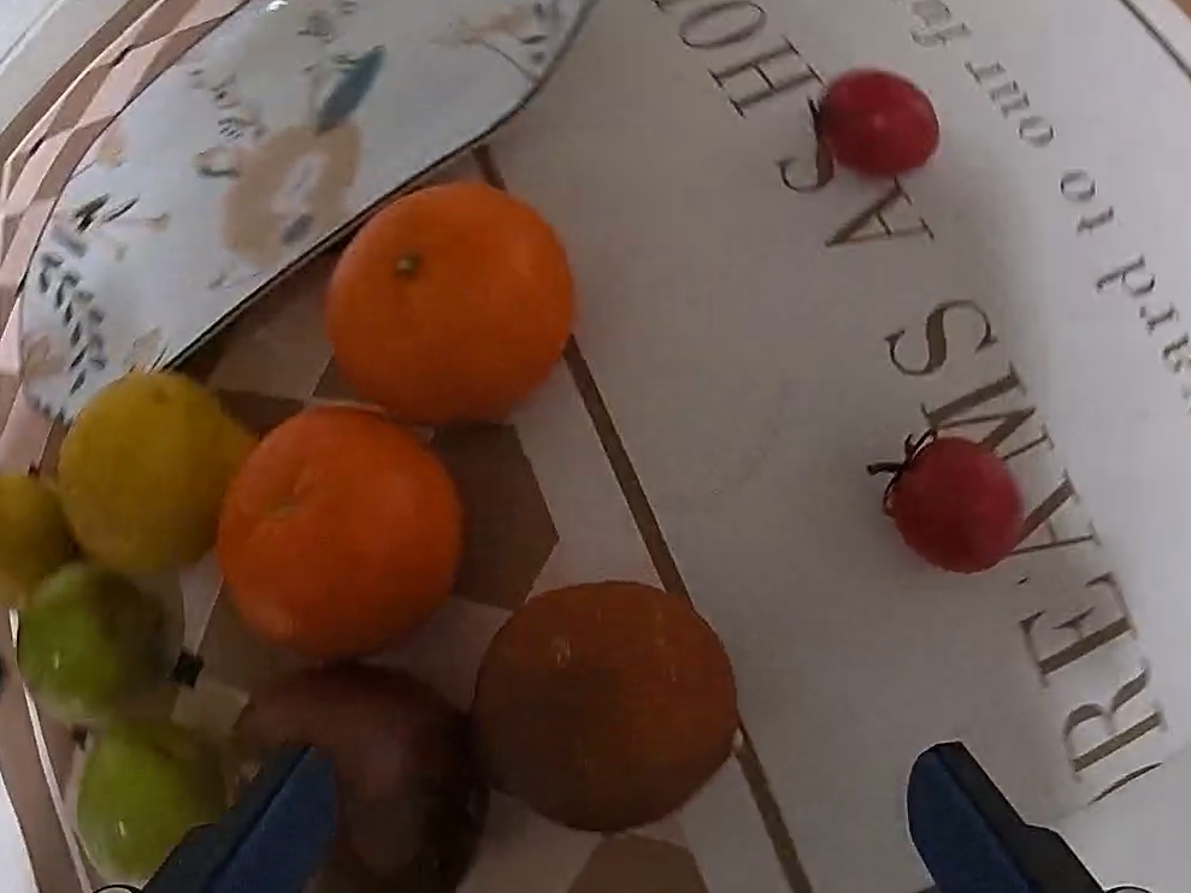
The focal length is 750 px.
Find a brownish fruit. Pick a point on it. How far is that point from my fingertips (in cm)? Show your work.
Where the fingertips would meet: pixel (625, 747), depth ≈ 12.9 cm
Brownish fruit: pixel (608, 704), depth ≈ 13.8 cm
Forward = object depth - fingertip depth = 13.8 - 12.9 = 0.9 cm
Right of the fingertips ≈ -0.3 cm
Down from the fingertips ≈ -0.6 cm
Total distance = √(forward² + right² + down²) = √(0.9² + (-0.3)² + (-0.6)²) = 1.1 cm
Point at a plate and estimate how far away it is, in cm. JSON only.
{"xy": [428, 21], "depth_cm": 21.5}
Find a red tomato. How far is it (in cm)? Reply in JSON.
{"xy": [876, 123], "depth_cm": 15.7}
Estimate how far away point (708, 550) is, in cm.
18.3
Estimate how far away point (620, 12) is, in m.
0.20
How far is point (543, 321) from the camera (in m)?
0.17
